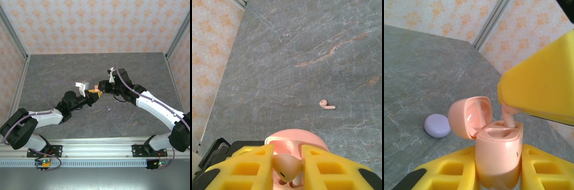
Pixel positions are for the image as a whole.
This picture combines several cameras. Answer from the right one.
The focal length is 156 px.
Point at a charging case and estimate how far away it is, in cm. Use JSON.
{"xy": [499, 152], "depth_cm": 6.5}
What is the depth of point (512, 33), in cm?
71.7
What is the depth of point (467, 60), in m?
0.61
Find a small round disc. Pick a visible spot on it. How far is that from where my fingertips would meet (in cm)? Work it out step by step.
Where the fingertips would meet: pixel (499, 152), depth ~ 9.4 cm
Small round disc: pixel (437, 125), depth ~ 28.5 cm
Forward = object depth - fingertip depth = 28.5 - 9.4 = 19.1 cm
Right of the fingertips ~ -11.2 cm
Down from the fingertips ~ 2.1 cm
Straight-line distance = sqrt(forward**2 + right**2 + down**2) = sqrt(19.1**2 + (-11.2)**2 + 2.1**2) = 22.2 cm
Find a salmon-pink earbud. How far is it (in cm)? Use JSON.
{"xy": [508, 116], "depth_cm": 8.8}
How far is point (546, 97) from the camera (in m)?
0.06
